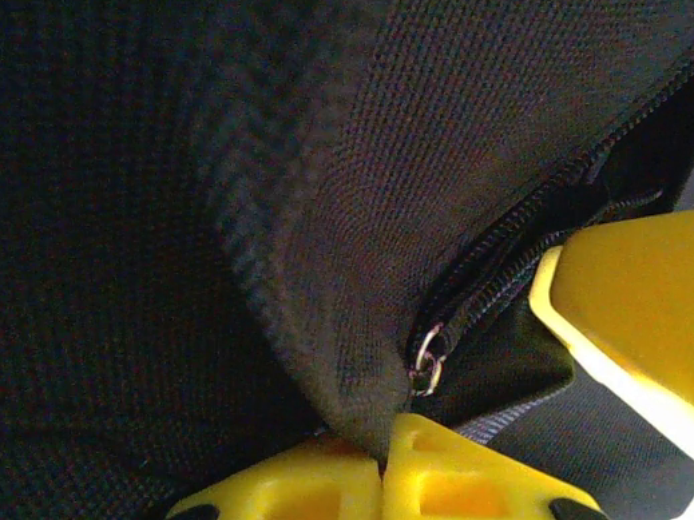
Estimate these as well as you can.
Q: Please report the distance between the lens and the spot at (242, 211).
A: About 5.4 centimeters from the camera.
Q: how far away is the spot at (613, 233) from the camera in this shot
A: 8.4 centimeters.
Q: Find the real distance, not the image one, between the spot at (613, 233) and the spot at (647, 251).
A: About 0.7 centimeters apart.
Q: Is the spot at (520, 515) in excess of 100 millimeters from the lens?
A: No
